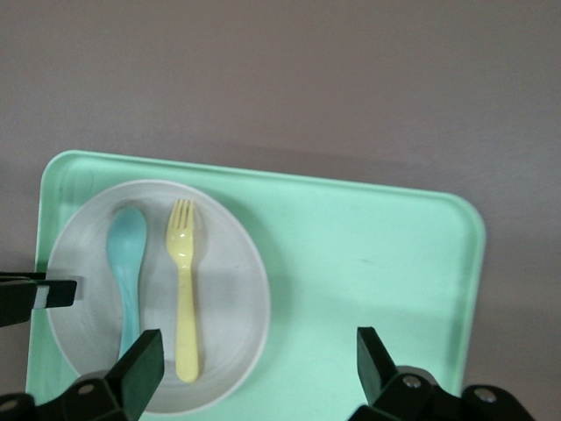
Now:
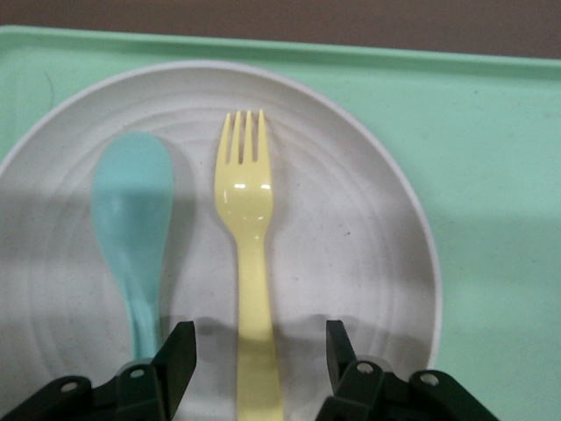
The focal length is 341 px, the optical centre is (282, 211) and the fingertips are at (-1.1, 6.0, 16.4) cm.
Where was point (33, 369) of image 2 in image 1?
[76, 324]
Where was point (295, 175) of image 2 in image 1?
[211, 233]
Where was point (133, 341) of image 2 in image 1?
[125, 314]
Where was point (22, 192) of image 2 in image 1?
[75, 234]
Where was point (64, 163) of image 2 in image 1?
[95, 220]
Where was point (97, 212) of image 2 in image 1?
[109, 247]
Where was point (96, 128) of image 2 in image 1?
[112, 204]
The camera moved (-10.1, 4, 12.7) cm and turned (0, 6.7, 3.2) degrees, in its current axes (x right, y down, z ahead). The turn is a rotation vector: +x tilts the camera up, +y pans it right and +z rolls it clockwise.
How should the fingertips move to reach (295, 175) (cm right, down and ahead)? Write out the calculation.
Match in image 1: (211, 233)
Lens distortion: small
With the camera's turn undone = (211, 233) rotated by (0, -6.7, -3.2) degrees = (170, 239)
Disparity in x = 170 − 295 = -125 px
Pixels from centre = 170 − 282 = -112 px
Depth = (focal length × move right − pixels from centre × move ahead) ÷ disparity = (341 × (-10.1) − (-112) × 12.7) ÷ (-125) = (-3444.1 − (-1422.4)) ÷ (-125) = -2021.7 ÷ (-125) = 16.2 cm
Right of the camera = (x − centre x) × depth ÷ focal length = (295 − 282) × 16.2 ÷ 341 = 0.6 cm
Down from the camera = (y − centre y) × depth ÷ focal length = (175 − 211) × 16.2 ÷ 341 = -1.7 cm
From the fingertips = (right, down, depth) − fingertips = (0.6, -1.7, 16.2) − (-1.1, 6.0, 16.4) = (1.7, -7.7, -0.2) cm
Would closing now pinch that exact spot? no
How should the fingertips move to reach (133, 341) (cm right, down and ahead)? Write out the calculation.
Match in image 1: (125, 314)
Lens distortion: small
With the camera's turn undone = (125, 314) rotated by (0, -6.7, -3.2) degrees = (80, 331)
Disparity in x = 80 − 133 = -53 px
Pixels from centre = 80 − 282 = -202 px
Depth = (focal length × move right − pixels from centre × move ahead) ÷ disparity = (341 × (-10.1) − (-202) × 12.7) ÷ (-53) = (-3444.1 − (-2565.4)) ÷ (-53) = -878.7 ÷ (-53) = 16.6 cm
Right of the camera = (x − centre x) × depth ÷ focal length = (133 − 282) × 16.6 ÷ 341 = -7.3 cm
Down from the camera = (y − centre y) × depth ÷ focal length = (341 − 211) × 16.6 ÷ 341 = 6.3 cm
From the fingertips = (right, down, depth) − fingertips = (-7.3, 6.3, 16.6) − (-1.1, 6.0, 16.4) = (-6.2, 0.3, 0.2) cm
Would closing now pinch that exact spot? no
